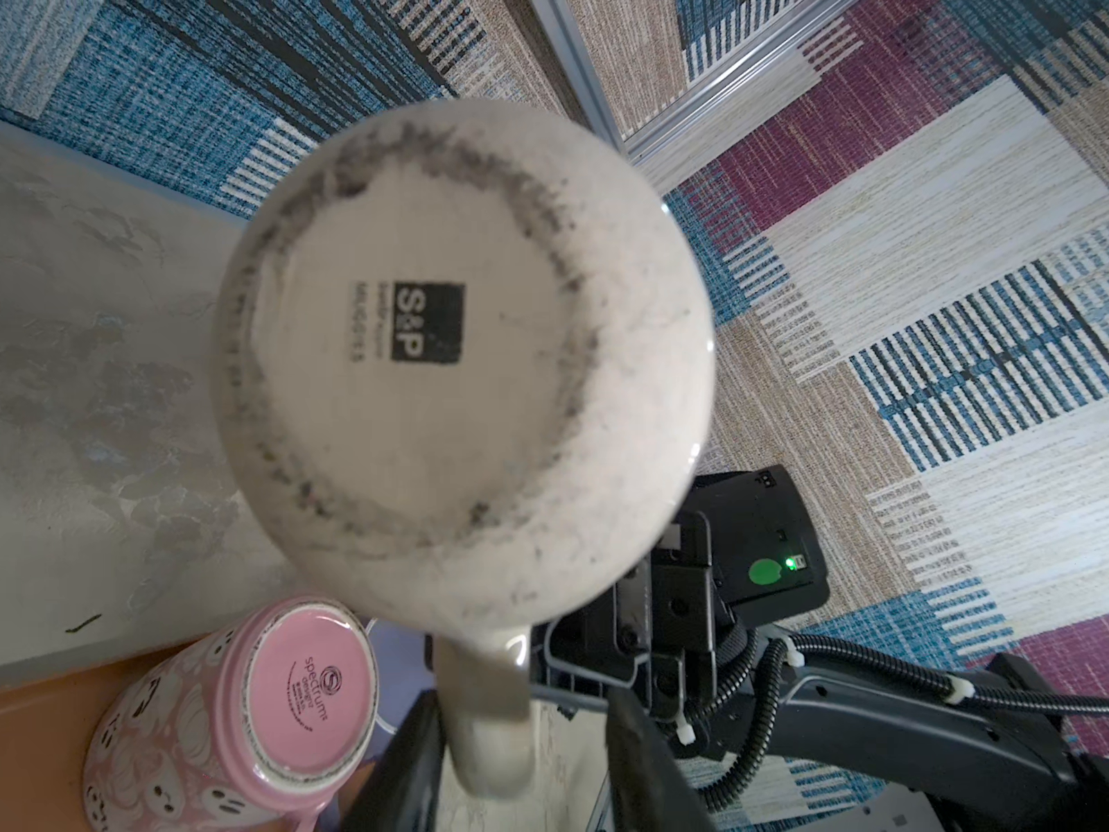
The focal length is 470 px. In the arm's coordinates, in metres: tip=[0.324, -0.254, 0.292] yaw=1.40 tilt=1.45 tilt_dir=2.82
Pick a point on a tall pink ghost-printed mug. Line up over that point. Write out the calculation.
Tall pink ghost-printed mug: at (233, 740)
Spot straight below the gripper: below the picture
Error right in the picture ≈ 0.021 m
Error up in the picture ≈ 0.028 m
Picture right, in the arm's axes = (cos(yaw), sin(yaw)) = (cos(1.40), sin(1.40)) = (0.170, 0.985)
Picture up, in the arm's axes = (-sin(yaw), cos(yaw)) = (-0.985, 0.170)
Move = error right · picture right + error up · picture up = 0.021 · (0.170, 0.985) + 0.028 · (-0.985, 0.170) = (-0.024, 0.025) m
Target = tip + move = (0.324, -0.254) + (-0.024, 0.025) = (0.300, -0.229) m
Length of the move = √((-0.024)² + 0.025²) = 0.035 m
Lined up before moving (within 0.02 m)? 0.035 ≥ 0.02, so no
